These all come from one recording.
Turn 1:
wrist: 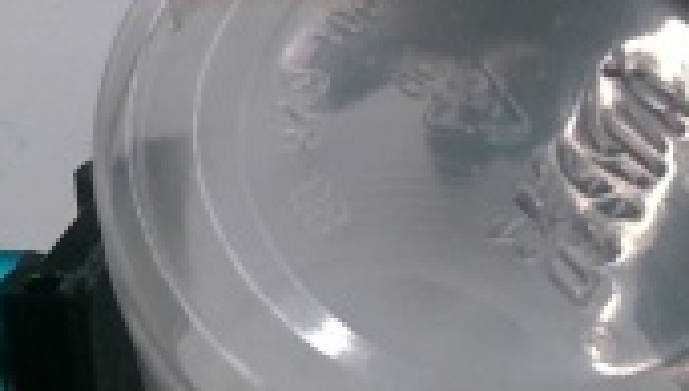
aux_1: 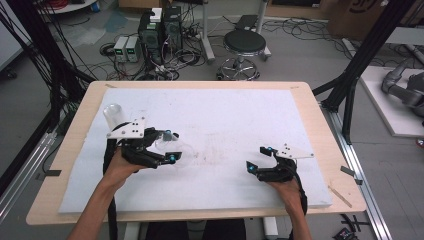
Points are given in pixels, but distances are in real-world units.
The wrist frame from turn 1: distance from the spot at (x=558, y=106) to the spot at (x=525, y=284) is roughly 0.7in
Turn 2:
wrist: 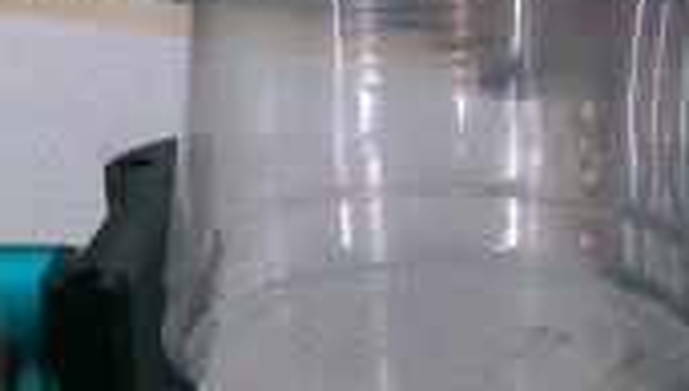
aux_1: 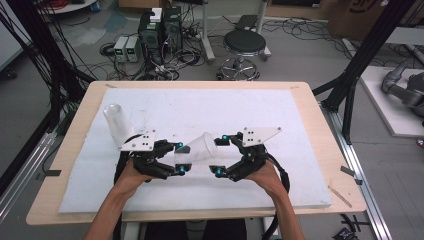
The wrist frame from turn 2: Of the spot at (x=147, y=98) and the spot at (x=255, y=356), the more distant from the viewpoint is the spot at (x=147, y=98).
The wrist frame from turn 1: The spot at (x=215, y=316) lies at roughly 2.8in from the camera.
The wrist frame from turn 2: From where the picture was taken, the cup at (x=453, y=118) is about 3.2in away.
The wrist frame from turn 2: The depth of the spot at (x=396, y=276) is 3.0in.
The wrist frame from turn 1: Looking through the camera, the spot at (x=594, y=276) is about 2.9in away.
